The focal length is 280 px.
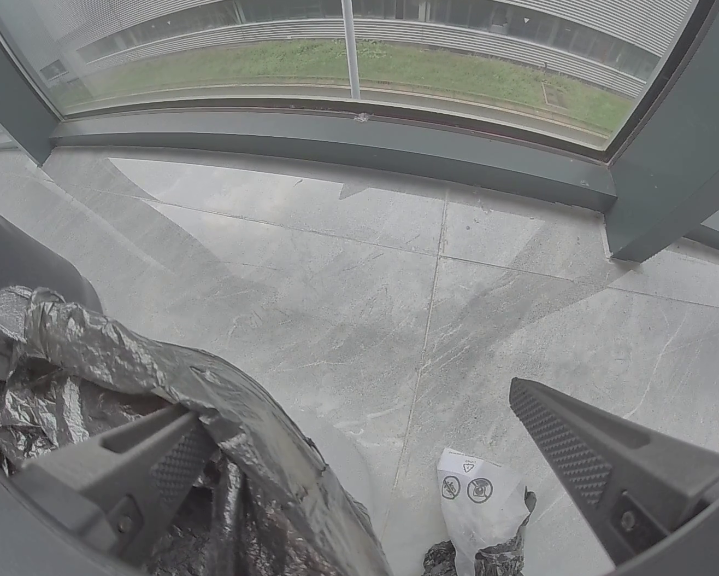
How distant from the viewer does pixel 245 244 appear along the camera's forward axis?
0.367 m

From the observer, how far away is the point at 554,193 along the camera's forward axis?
1.057 feet

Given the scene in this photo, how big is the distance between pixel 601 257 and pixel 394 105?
0.366 meters

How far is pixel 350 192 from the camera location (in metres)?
0.376

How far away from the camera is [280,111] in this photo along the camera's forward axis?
387 millimetres

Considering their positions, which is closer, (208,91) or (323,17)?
(323,17)

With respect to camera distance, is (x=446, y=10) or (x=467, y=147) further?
(x=467, y=147)

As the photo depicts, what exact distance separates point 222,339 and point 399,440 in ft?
0.763

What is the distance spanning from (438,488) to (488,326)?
182 mm

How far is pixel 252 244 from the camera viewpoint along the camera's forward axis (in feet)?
1.199

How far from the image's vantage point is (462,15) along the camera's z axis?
0.220 m

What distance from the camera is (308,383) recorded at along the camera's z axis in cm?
30.7

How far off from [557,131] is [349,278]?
1.223ft

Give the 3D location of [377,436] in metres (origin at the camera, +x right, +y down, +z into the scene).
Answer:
(0.017, 0.156, 0.284)

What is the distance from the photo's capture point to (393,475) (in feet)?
0.888

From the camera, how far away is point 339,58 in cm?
31.6

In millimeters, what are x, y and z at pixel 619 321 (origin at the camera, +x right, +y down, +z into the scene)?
(330, 56, 282)

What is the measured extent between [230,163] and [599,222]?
1.918 ft

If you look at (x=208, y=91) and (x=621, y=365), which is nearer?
(x=621, y=365)

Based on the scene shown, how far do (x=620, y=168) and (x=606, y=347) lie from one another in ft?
0.799

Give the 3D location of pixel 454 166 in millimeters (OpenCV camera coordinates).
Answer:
(126, -158, 337)
